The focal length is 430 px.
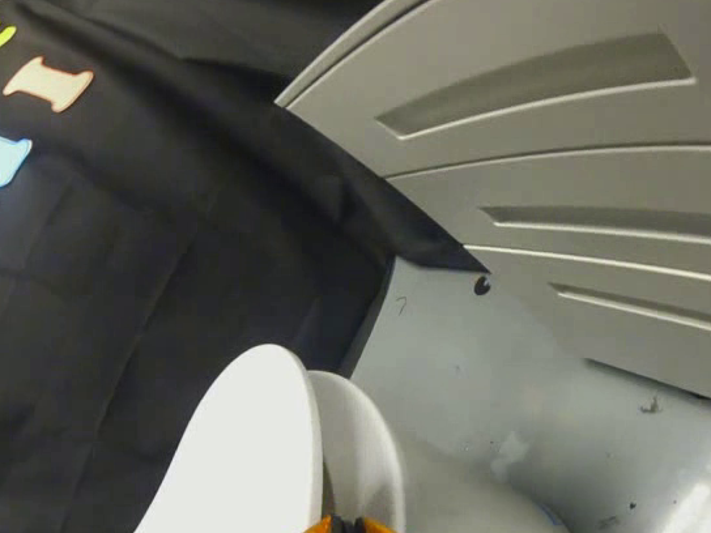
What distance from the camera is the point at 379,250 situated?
4.198 ft

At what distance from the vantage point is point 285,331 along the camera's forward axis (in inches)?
43.61

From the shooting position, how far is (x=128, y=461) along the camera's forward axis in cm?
85.6

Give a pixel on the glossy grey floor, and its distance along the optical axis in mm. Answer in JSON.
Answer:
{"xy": [684, 470], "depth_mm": 347}

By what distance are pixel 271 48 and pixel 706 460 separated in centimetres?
117.4

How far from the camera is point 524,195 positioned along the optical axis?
0.282 m

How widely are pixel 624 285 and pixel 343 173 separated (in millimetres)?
962

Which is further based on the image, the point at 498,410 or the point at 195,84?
the point at 195,84

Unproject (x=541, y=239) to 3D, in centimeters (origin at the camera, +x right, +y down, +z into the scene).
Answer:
(14.8, -3.0, 32.3)

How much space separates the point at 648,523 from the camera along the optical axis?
0.334 metres

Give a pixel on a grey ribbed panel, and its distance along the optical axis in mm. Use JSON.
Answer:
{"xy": [631, 196], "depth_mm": 207}

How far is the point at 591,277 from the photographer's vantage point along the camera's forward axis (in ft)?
1.060

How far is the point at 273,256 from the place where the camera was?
1.129 m

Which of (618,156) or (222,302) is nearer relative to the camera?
(618,156)

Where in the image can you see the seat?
(363, 451)

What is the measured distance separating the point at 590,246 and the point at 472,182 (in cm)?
10.2

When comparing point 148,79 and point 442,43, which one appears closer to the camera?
point 442,43

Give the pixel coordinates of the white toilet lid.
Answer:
(233,470)

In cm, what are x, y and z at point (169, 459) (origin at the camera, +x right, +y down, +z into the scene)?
(-48.2, 53.8, 90.5)

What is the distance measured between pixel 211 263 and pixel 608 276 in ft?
3.096

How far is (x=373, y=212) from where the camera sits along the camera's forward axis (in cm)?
116.1
